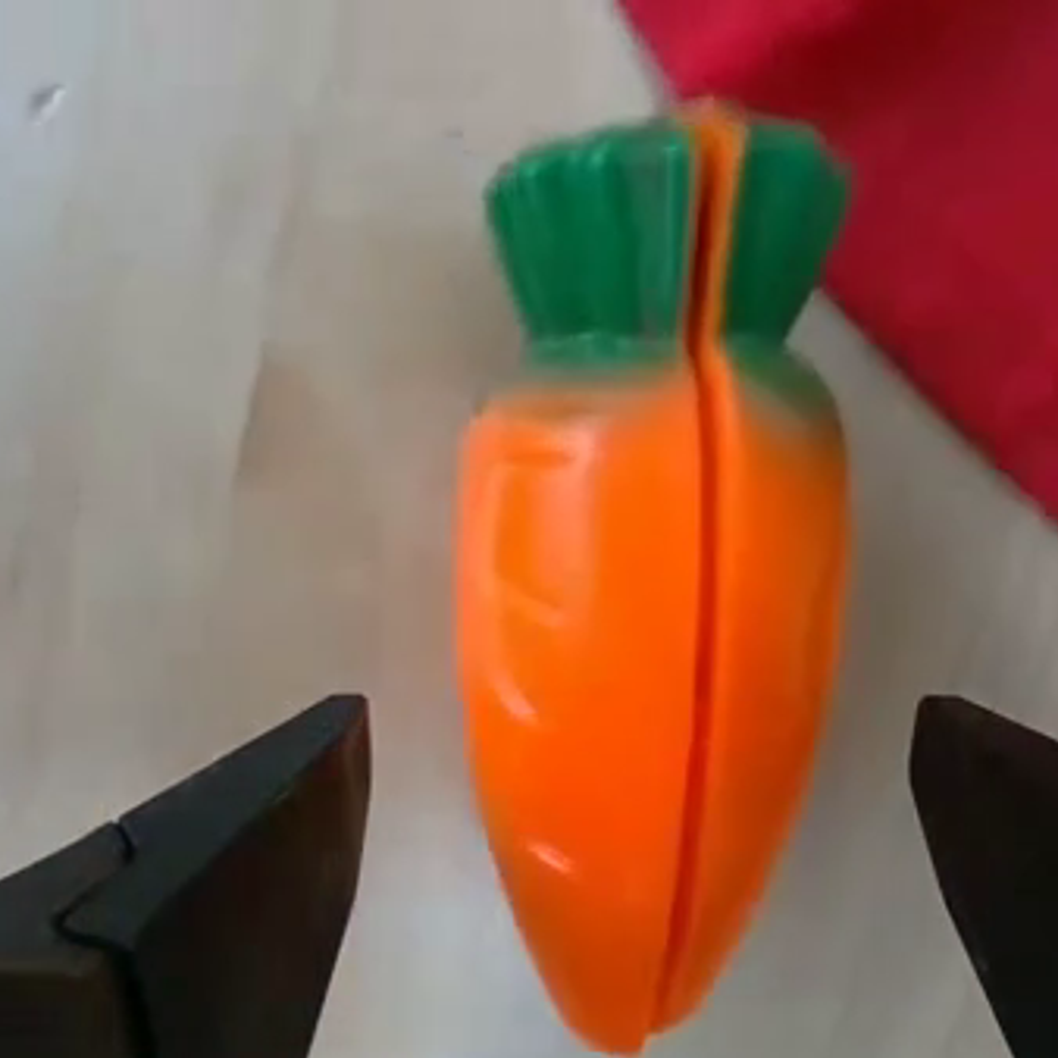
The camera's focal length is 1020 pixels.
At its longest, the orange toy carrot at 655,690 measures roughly 0.085 metres.
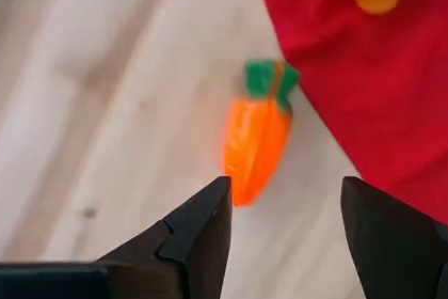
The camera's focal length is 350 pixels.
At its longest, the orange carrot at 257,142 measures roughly 0.090 metres.
